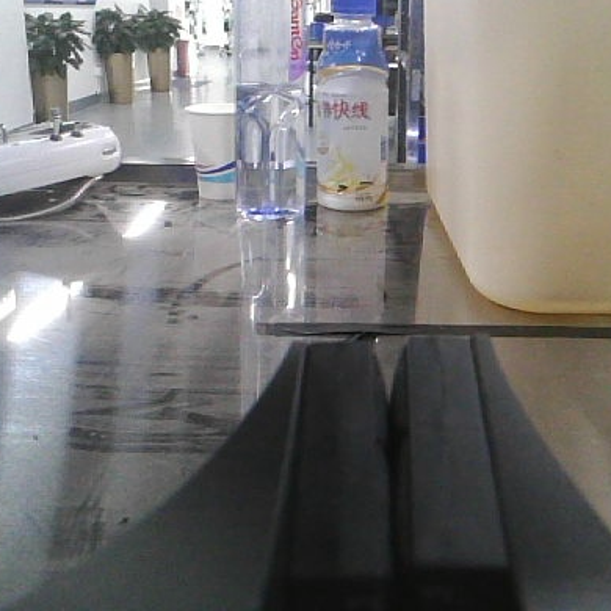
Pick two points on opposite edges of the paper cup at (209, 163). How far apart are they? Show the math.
Physical size ~ 8.5 cm
Edges: (209, 104), (209, 198)
Size in the image = 198 - 104 = 94 px
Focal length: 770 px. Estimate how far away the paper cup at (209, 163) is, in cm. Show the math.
Depth = focal length * physical size / size in the image = 770 * 8.5 / 94 = 69.6 cm
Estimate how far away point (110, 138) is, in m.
0.68
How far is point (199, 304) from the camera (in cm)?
45.7
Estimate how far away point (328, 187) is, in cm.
67.0
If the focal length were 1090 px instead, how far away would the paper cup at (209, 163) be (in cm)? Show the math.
Depth = focal length * physical size / size in the image = 1090 * 8.5 / 94 = 98.6 cm
